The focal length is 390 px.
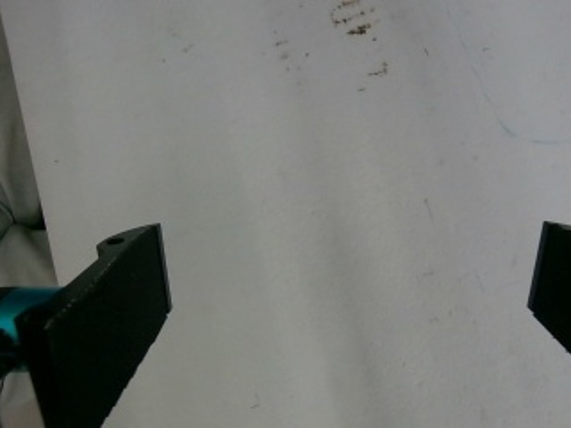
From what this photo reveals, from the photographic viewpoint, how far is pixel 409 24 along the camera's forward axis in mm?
258

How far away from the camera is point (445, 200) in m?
0.237

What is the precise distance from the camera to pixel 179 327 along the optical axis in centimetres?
24.2

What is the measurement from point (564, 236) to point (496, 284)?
16.1 centimetres

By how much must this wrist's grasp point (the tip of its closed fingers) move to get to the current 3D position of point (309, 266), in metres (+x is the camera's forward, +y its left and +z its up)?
(0.128, 0.000, -0.026)

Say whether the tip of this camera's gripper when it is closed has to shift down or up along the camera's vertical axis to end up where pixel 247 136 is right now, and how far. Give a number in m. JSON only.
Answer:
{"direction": "up", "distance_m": 0.057}

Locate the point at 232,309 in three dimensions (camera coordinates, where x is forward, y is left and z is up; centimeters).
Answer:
(24.0, 3.2, -5.9)

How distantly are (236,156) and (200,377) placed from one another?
139 mm

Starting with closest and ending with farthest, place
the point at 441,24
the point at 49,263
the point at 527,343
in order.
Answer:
the point at 527,343, the point at 441,24, the point at 49,263

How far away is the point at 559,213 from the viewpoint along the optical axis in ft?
0.753

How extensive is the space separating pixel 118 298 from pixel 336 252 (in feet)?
0.567

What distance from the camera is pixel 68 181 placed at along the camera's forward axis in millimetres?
263

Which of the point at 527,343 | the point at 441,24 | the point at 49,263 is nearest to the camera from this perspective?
the point at 527,343

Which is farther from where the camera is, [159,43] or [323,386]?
[159,43]

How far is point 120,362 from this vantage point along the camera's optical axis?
0.079m

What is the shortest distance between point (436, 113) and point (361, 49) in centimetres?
6.6

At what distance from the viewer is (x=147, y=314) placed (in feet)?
0.297

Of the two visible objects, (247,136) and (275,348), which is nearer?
(275,348)

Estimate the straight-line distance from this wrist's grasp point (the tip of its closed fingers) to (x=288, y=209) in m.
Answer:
0.135

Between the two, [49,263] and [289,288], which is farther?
[49,263]

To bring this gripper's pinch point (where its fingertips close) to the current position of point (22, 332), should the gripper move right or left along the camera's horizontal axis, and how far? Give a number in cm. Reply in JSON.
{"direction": "left", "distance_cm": 5.4}

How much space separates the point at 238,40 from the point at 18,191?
0.318m

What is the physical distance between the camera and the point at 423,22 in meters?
0.257

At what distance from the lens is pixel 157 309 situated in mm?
96

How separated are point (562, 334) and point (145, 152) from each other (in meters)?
0.245

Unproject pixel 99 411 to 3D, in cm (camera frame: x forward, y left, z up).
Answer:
(7.2, 3.4, -3.6)

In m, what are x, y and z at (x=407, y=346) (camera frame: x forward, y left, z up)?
(0.227, -0.073, -0.079)
